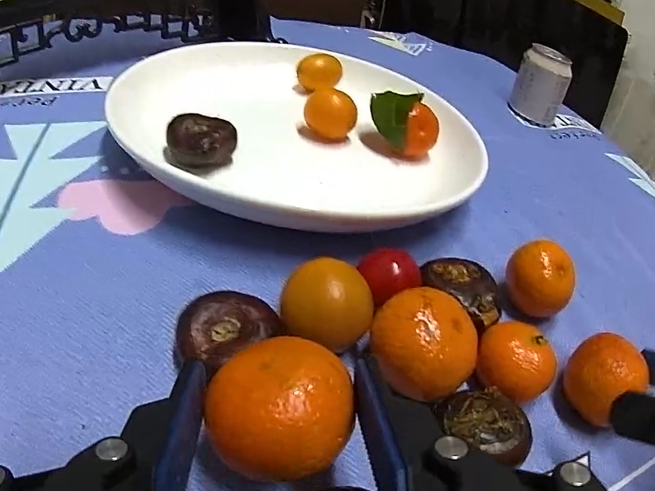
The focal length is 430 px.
When you look at this photo, can you tell me which of the two, the dark chestnut near (198,142) or the red tomato near (387,271), is positioned farther away from the camera that took it?
[a] the red tomato
[b] the dark chestnut
Answer: [b] the dark chestnut
Give the 3D distance separating the white plate near (287,180) and the dark chestnut-like fruit near (217,324).
[a] 16.5 inches
[b] 8.8 inches
[c] 2.5 inches
[d] 4.7 inches
Answer: [d] 4.7 inches
In this image, is the dark chestnut near (198,142) narrower than 2.2 inches?
[a] No
[b] Yes
Answer: [b] Yes
